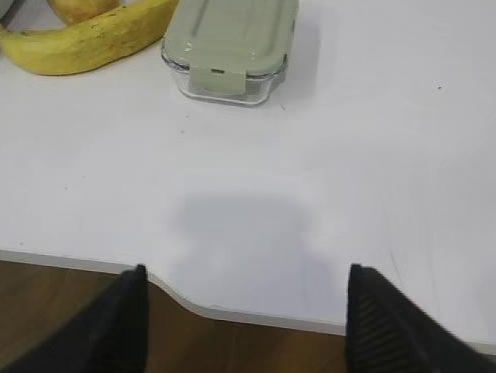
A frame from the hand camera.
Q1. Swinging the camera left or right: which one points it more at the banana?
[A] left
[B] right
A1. [A]

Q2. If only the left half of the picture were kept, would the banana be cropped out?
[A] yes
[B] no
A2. [B]

